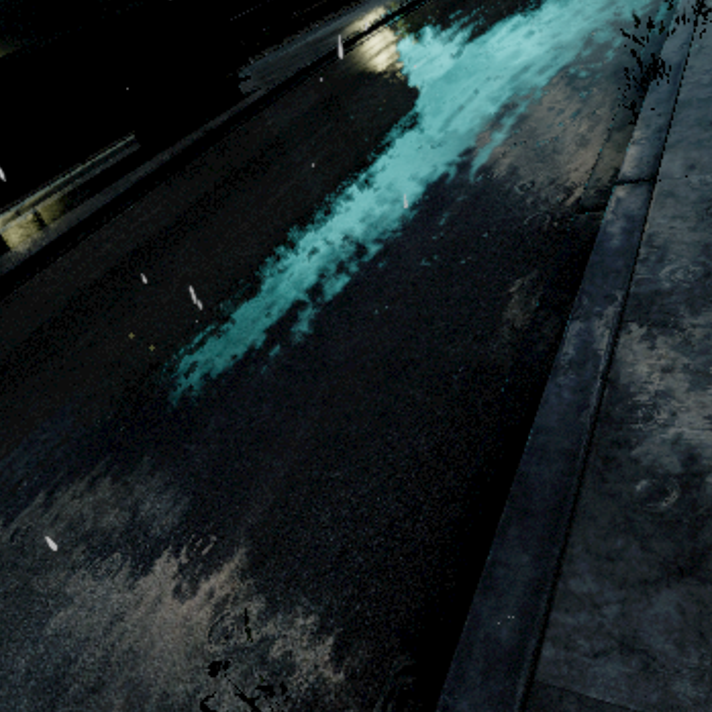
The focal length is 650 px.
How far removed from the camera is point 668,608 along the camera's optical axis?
280 cm

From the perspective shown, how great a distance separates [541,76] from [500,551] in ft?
28.1

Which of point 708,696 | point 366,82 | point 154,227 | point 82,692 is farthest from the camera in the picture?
point 366,82

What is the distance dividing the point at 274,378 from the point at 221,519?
4.90ft

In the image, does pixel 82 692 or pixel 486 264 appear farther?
pixel 486 264

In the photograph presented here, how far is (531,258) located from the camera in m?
5.70

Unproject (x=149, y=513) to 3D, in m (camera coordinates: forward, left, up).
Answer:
(5.07, 1.54, -1.12)

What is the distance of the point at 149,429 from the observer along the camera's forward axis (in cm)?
604

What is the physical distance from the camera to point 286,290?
23.7ft

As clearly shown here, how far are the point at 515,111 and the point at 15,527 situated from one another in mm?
7766

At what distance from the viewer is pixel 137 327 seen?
813cm

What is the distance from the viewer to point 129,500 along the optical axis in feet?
17.4

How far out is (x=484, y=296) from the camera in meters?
5.52

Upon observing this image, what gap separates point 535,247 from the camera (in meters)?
5.80

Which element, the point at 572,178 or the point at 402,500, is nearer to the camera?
the point at 402,500

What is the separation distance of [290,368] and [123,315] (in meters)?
3.84

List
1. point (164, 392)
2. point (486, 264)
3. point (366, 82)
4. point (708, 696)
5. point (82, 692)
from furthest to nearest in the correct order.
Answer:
1. point (366, 82)
2. point (164, 392)
3. point (486, 264)
4. point (82, 692)
5. point (708, 696)

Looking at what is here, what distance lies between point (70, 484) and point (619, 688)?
184 inches

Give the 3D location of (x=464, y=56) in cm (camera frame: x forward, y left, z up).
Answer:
(1290, -226, 630)

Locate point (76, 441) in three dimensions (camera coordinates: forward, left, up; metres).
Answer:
(6.41, 2.70, -0.78)

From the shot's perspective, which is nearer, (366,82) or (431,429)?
(431,429)

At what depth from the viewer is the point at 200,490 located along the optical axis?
5035mm

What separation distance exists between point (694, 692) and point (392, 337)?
11.3 feet
